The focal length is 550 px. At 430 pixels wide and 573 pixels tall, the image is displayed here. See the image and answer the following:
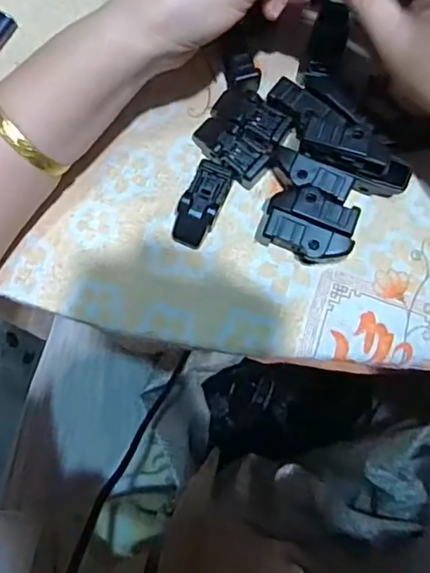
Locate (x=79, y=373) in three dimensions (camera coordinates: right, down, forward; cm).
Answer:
(-13.8, 8.2, 56.9)

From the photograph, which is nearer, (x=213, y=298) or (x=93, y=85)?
(x=93, y=85)

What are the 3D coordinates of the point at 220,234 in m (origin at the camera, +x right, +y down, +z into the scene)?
(0.003, -0.033, 0.324)

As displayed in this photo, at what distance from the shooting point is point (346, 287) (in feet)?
1.043

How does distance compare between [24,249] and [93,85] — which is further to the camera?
[24,249]

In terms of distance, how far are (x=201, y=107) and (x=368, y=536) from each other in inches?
15.20

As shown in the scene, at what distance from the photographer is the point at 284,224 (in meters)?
0.306

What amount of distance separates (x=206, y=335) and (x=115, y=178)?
109 mm

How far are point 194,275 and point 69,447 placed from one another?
11.64 inches

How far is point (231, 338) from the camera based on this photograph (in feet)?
1.034

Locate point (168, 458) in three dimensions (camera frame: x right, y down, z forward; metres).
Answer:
(-0.045, 0.155, 0.545)

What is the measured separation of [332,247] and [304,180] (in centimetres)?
4.1

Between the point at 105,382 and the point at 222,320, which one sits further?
the point at 105,382

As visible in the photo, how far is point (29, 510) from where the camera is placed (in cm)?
53.0

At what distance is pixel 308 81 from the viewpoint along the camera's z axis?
32.6 centimetres

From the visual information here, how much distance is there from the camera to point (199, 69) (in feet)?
1.122

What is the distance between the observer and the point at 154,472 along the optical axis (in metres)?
0.535

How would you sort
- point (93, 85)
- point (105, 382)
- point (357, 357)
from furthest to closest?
point (105, 382)
point (357, 357)
point (93, 85)

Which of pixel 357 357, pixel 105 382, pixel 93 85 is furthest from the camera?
pixel 105 382

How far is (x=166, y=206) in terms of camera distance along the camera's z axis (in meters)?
0.327

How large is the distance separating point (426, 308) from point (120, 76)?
20.9 cm

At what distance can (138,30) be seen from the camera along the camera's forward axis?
0.238 meters

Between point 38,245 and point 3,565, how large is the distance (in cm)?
15.7
